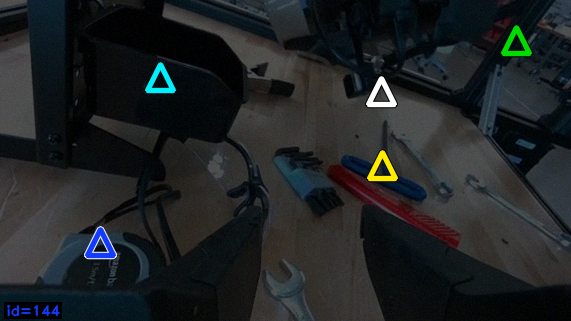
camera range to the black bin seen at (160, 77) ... 19.5 cm.
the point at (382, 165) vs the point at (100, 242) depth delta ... 22.8 cm.
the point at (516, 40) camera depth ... 62.2 cm.
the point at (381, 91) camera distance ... 63.6 cm.
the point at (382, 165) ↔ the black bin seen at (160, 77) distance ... 28.8 cm.
